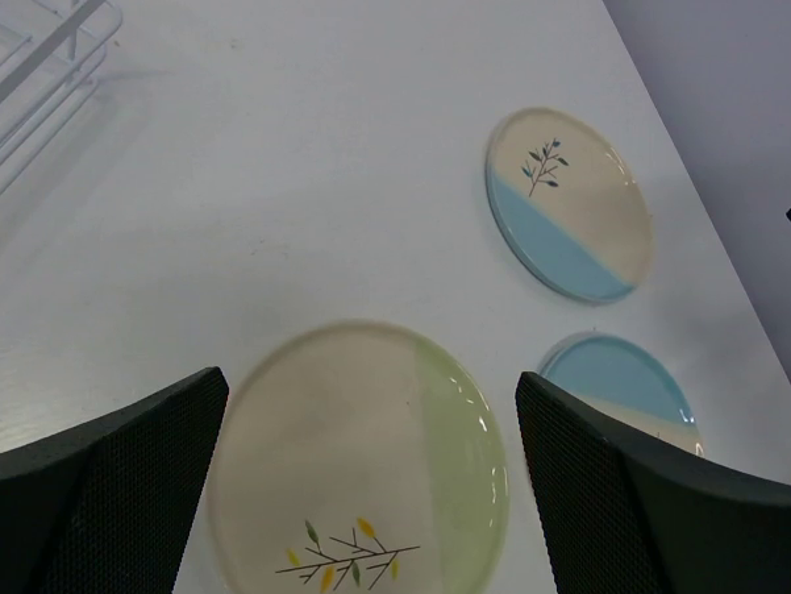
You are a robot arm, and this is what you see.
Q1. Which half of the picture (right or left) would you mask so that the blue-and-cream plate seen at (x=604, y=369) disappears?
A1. right

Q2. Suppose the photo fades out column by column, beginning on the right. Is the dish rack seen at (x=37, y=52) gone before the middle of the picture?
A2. no

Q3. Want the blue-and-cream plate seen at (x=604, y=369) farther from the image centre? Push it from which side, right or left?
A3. left

